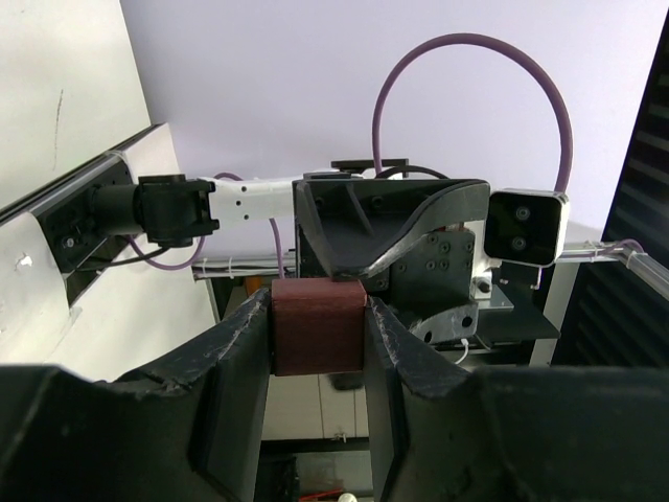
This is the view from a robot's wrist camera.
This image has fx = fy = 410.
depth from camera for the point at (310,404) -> 2958 millimetres
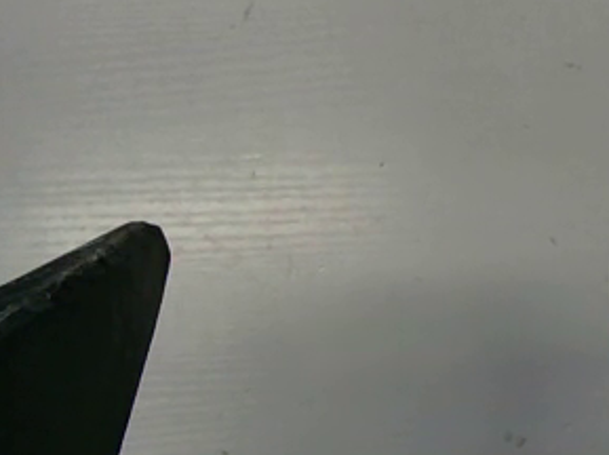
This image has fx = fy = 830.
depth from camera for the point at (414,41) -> 349 millimetres
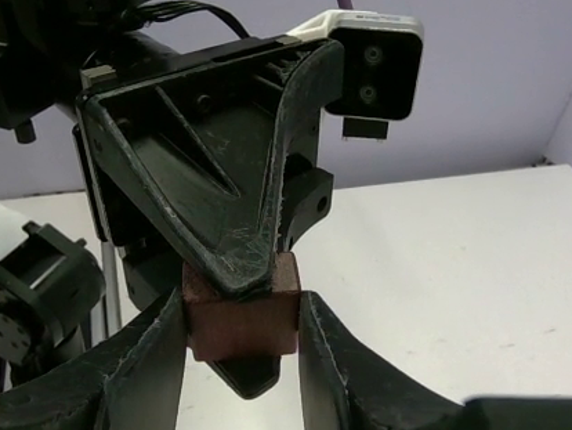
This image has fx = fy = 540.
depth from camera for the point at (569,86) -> 860 millimetres
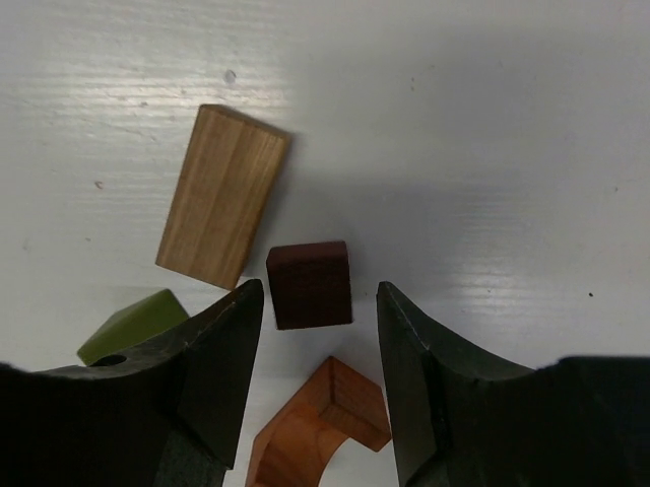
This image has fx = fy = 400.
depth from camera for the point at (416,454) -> 78 millimetres
